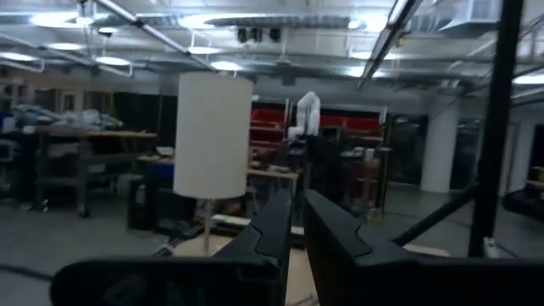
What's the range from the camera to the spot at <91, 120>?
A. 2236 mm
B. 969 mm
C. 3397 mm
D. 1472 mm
C. 3397 mm
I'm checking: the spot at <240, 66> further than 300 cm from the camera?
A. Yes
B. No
A. Yes
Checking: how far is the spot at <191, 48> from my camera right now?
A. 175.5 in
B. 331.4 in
A. 175.5 in
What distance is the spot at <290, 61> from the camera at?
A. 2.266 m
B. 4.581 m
B. 4.581 m
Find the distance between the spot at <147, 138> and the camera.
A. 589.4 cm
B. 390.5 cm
B. 390.5 cm
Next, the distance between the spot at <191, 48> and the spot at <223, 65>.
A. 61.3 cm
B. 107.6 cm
A. 61.3 cm
